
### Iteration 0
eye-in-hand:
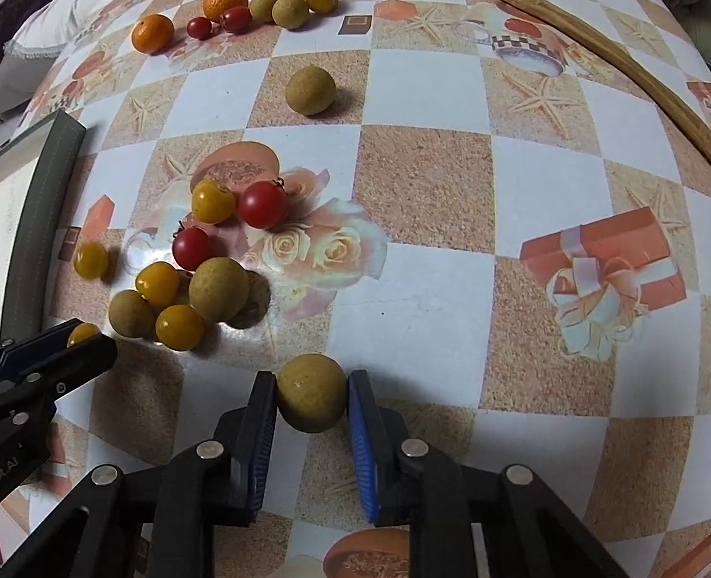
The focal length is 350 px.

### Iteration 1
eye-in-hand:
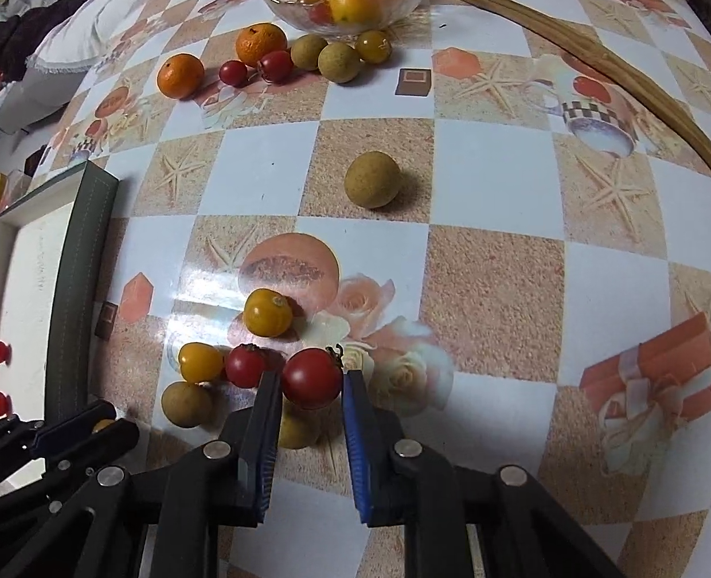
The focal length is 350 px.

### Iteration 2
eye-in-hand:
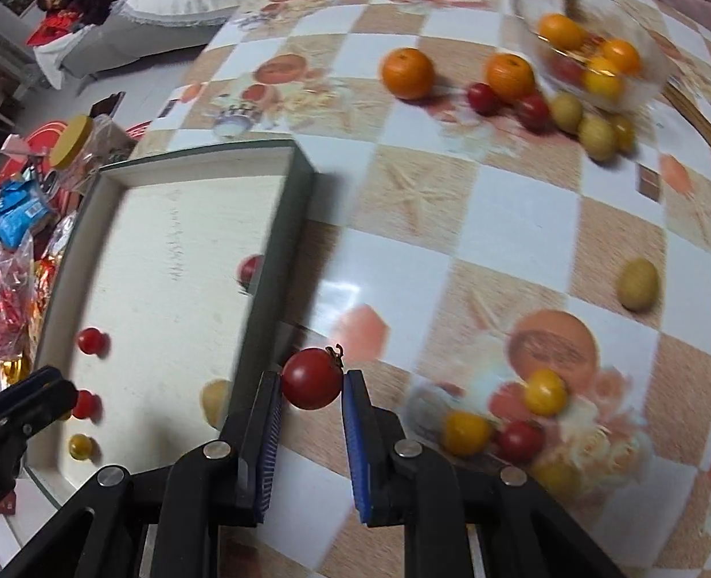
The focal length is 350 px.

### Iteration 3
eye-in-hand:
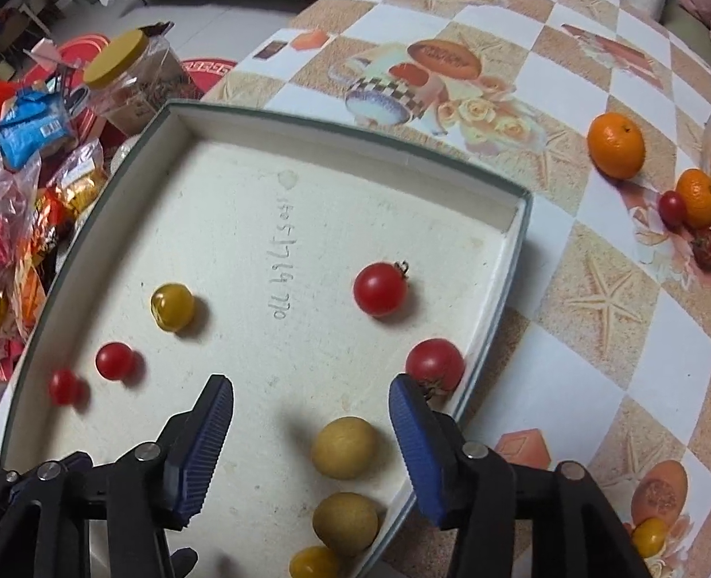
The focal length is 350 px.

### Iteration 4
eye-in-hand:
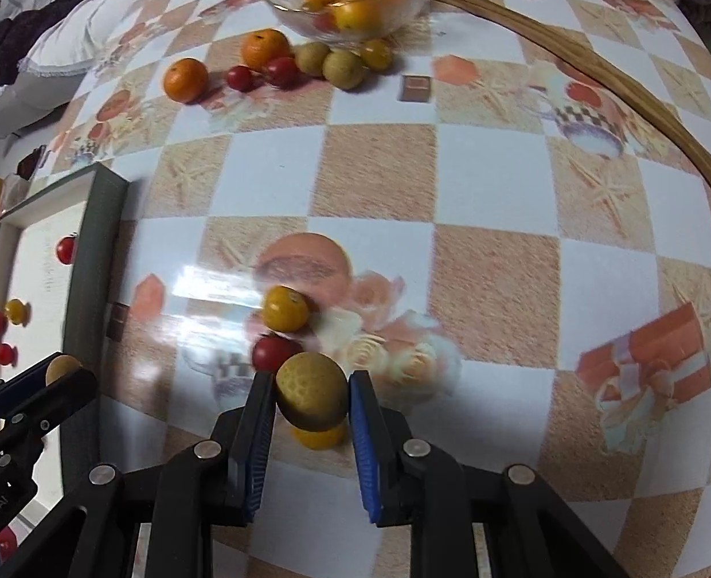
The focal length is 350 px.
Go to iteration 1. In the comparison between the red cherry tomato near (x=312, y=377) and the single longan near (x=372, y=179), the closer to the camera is the red cherry tomato.
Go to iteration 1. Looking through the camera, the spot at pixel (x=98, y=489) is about 5 centimetres away.
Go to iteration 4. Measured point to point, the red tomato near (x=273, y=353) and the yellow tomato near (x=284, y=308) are 2 centimetres apart.
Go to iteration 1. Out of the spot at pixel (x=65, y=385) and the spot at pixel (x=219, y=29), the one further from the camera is the spot at pixel (x=219, y=29).
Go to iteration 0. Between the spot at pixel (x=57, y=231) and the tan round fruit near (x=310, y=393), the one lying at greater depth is the spot at pixel (x=57, y=231).
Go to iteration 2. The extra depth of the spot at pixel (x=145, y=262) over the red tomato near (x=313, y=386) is 12 centimetres.
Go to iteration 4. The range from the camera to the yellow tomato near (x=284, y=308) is 16 centimetres.
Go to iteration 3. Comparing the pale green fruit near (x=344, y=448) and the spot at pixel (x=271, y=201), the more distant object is the spot at pixel (x=271, y=201).
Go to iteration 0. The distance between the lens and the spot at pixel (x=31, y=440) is 7 centimetres.
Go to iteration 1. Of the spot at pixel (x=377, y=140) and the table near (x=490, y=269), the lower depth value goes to the table near (x=490, y=269).
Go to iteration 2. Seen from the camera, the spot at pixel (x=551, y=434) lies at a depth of 15 centimetres.
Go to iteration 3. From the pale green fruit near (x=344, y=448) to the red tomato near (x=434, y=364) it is 5 centimetres.
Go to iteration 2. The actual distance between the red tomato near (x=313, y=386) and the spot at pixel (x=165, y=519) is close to 7 centimetres.
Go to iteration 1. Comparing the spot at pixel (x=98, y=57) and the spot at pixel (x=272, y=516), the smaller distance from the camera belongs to the spot at pixel (x=272, y=516).
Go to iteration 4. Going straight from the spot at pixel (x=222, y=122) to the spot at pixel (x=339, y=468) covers 23 centimetres.
